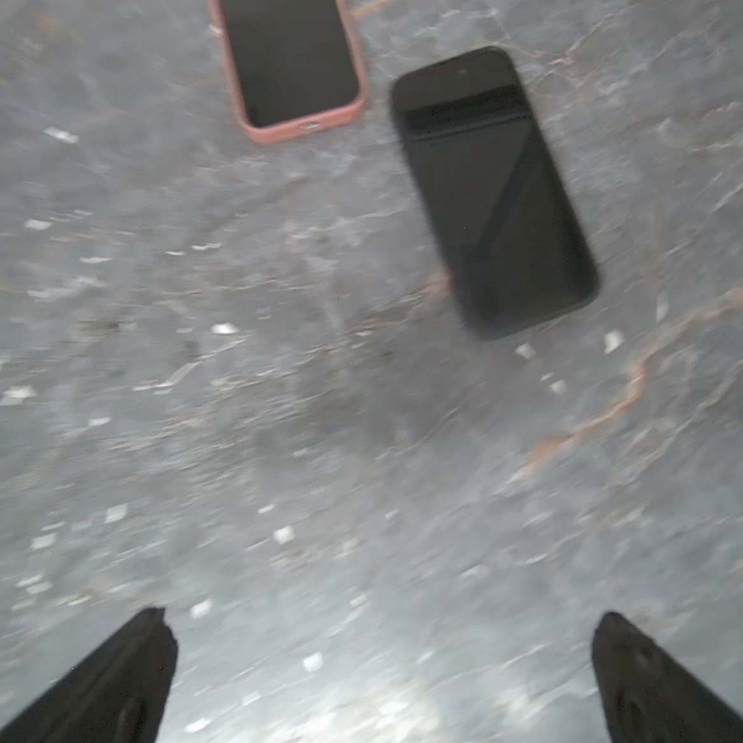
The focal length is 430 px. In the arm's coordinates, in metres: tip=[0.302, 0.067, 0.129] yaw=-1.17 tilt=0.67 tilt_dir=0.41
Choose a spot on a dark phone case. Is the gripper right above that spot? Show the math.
Dark phone case: pixel (491, 331)
Spot straight below the gripper: (391, 548)
Error right in the image ≈ 0.053 m
Error up in the image ≈ 0.102 m
Image right, in the arm's axes = (cos(yaw), sin(yaw)) = (cos(-1.17), sin(-1.17)) = (0.390, -0.921)
Image up, in the arm's axes = (-sin(yaw), cos(yaw)) = (0.921, 0.390)
Move = error right * image right + error up * image up = 0.053 * (0.390, -0.921) + 0.102 * (0.921, 0.390) = (0.115, -0.009) m
Goal = tip + move = (0.302, 0.067) + (0.115, -0.009) = (0.417, 0.058) m
Length of the move = sqrt(0.115^2 + (-0.009)^2) = 0.115 m
Lined up (within 0.02 m)? 0.115 >= 0.02, so no
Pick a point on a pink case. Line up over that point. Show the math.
Pink case: pixel (342, 116)
Spot straight below the gripper: (391, 548)
Error right in the image ≈ -0.029 m
Error up in the image ≈ 0.219 m
Image right, in the arm's axes = (cos(yaw), sin(yaw)) = (cos(-1.17), sin(-1.17)) = (0.390, -0.921)
Image up, in the arm's axes = (-sin(yaw), cos(yaw)) = (0.921, 0.390)
Move = error right * image right + error up * image up = -0.029 * (0.390, -0.921) + 0.219 * (0.921, 0.390) = (0.190, 0.112) m
Goal = tip + move = (0.302, 0.067) + (0.190, 0.112) = (0.492, 0.179) m
Length of the move = sqrt(0.190^2 + 0.112^2) = 0.221 m
Lined up before the move (within 0.02 m)? 0.221 >= 0.02, so no
